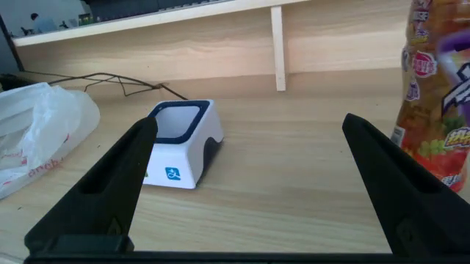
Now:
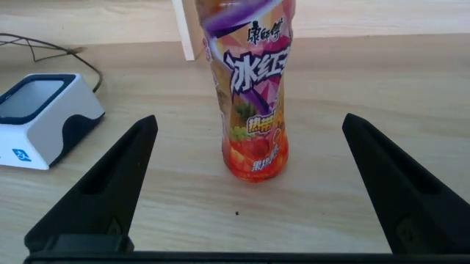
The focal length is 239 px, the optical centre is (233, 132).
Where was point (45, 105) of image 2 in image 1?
[195, 126]
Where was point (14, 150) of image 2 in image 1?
[166, 169]
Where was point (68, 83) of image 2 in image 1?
[206, 108]
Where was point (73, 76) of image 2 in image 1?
[207, 102]
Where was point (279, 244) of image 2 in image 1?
out of view
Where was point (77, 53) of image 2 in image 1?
[163, 88]
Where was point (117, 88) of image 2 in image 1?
[220, 116]
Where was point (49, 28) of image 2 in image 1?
[135, 68]
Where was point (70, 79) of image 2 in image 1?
[206, 104]
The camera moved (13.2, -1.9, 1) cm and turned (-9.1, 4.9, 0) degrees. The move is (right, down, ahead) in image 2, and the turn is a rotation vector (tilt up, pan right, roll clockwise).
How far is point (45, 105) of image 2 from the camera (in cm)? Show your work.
Match in image 1: (195, 126)
Lens distortion: small
With the camera's turn undone = (195, 126) rotated by (9.1, -4.9, 0) degrees = (173, 87)
Shift in x = 173 - 45 = 128 px
Pixels from centre = 173 - 233 = -60 px
Depth = (focal length * move right - pixels from centre * move ahead) / shift = (239 * 13.2 - (-60) * 1) / 128 = (3154.8 - (-60)) / 128 = 3214.8 / 128 = 25.1 cm
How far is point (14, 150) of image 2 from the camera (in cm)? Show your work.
Match in image 1: (166, 169)
Lens distortion: small
With the camera's turn undone = (166, 169) rotated by (9.1, -4.9, 0) degrees = (144, 131)
Shift in x = 144 - 14 = 130 px
Pixels from centre = 144 - 233 = -89 px
Depth = (focal length * move right - pixels from centre * move ahead) / shift = (239 * 13.2 - (-89) * 1) / 130 = (3154.8 - (-89)) / 130 = 3243.8 / 130 = 25.0 cm
